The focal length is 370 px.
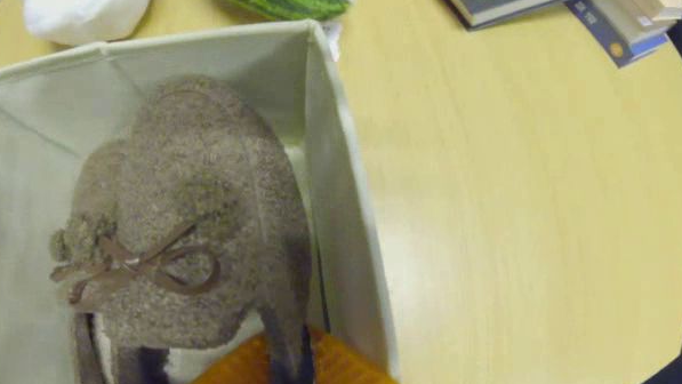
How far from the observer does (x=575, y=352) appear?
0.875ft

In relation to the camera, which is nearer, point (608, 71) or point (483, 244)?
point (483, 244)

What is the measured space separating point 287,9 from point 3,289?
0.31 metres

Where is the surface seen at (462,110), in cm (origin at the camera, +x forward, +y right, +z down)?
(31.7, 11.2, -8.3)

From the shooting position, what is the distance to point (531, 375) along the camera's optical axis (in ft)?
0.85

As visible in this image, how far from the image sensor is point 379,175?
28.9 cm

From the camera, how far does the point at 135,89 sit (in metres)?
0.16

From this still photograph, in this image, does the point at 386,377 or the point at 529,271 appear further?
the point at 529,271

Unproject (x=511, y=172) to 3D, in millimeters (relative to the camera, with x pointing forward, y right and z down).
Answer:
(305, 153, -18)

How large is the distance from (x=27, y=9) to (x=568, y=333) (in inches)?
24.50

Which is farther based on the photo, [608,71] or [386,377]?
[608,71]

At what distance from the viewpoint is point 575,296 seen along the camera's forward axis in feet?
0.92

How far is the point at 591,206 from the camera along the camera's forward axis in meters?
0.31

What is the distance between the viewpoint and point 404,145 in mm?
299

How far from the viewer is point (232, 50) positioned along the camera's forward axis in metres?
0.14

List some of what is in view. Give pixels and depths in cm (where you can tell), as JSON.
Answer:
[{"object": "open box", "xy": [2, 209], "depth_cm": 14.6}, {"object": "brown shoe", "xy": [191, 209]}]

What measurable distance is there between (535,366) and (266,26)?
1.169 feet

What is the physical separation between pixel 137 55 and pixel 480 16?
1.093ft
